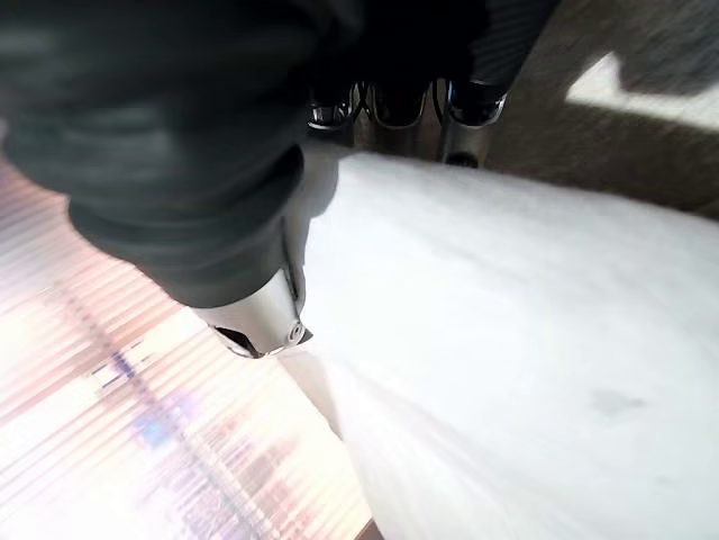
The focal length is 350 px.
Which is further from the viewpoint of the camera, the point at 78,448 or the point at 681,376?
the point at 78,448

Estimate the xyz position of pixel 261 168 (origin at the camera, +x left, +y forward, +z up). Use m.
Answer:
(0.014, 0.062, 0.021)

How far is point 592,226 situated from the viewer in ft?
0.275

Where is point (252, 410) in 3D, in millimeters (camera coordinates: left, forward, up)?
(244, 959, -331)

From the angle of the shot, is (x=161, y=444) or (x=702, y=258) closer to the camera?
(x=702, y=258)

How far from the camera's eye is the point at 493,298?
0.083 meters

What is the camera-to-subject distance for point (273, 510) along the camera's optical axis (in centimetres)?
92.4

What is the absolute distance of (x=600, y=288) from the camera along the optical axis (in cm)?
8.0

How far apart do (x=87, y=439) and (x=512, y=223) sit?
3.415 ft

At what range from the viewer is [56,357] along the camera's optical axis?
825mm

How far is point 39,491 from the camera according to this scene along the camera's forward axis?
0.778 meters

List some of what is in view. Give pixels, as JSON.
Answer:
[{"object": "duvet", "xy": [539, 338]}]

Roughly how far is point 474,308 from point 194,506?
101.8cm

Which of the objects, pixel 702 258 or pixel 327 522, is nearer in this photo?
pixel 702 258

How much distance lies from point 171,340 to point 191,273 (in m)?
0.961

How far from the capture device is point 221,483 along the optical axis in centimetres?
89.6

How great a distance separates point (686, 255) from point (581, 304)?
0.029 metres

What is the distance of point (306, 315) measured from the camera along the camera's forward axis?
0.334 ft
